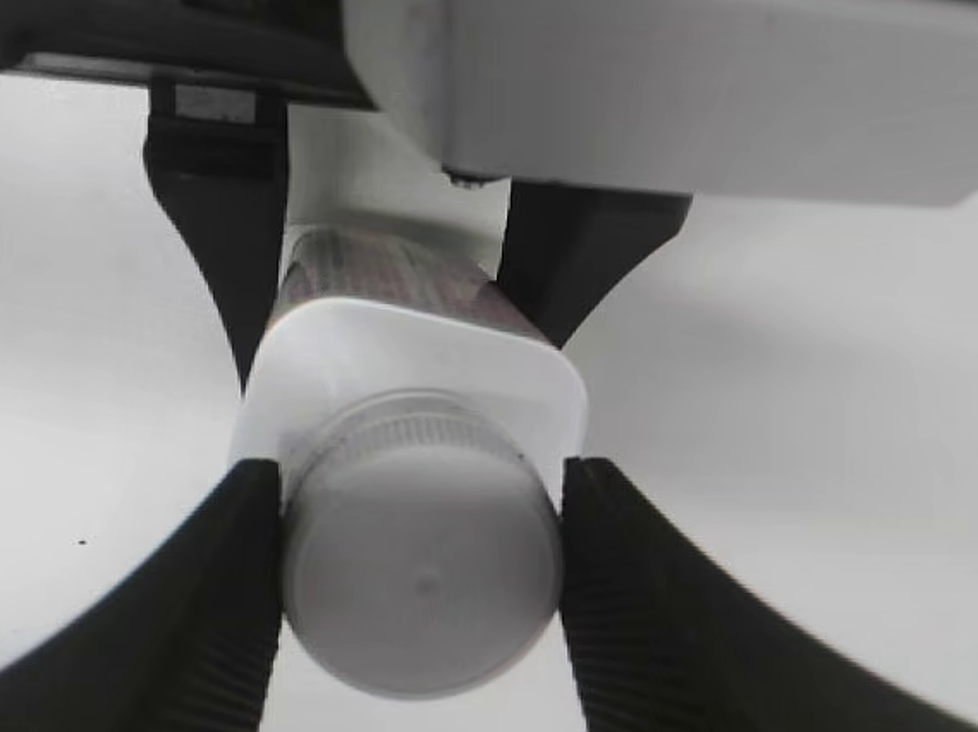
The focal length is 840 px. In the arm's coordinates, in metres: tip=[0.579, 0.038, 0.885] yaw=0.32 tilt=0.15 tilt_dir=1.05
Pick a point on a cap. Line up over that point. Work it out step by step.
Cap: pixel (420, 562)
Spot straight below the gripper: (423, 527)
Gap right in the image: about -0.002 m
Gap up in the image: about 0.003 m
Image right, in the arm's axes = (cos(yaw), sin(yaw)) = (cos(0.32), sin(0.32)) = (0.949, 0.315)
Image up, in the arm's axes = (-sin(yaw), cos(yaw)) = (-0.315, 0.949)
Move = gap right * image right + gap up * image up = -0.002 * (0.949, 0.315) + 0.003 * (-0.315, 0.949) = (-0.003, 0.002) m
Goal = tip + move = (0.579, 0.038) + (-0.003, 0.002) = (0.576, 0.040) m
Distance to move = sqrt((-0.003)^2 + 0.002^2) = 0.004 m
Lined up before moving (within 0.02 m)? 0.004 < 0.02, so yes
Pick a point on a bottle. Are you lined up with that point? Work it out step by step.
Bottle: pixel (377, 339)
Spot straight below the gripper: (423, 527)
Gap right in the image: about -0.005 m
Gap up in the image: about 0.023 m
Image right, in the arm's axes = (cos(yaw), sin(yaw)) = (cos(0.32), sin(0.32)) = (0.949, 0.315)
Image up, in the arm's axes = (-sin(yaw), cos(yaw)) = (-0.315, 0.949)
Move = gap right * image right + gap up * image up = -0.005 * (0.949, 0.315) + 0.023 * (-0.315, 0.949) = (-0.012, 0.020) m
Goal = tip + move = (0.579, 0.038) + (-0.012, 0.020) = (0.567, 0.058) m
Distance to move = sqrt((-0.012)^2 + 0.020^2) = 0.023 m
Lined up (within 0.02 m)? 0.023 >= 0.02, so no
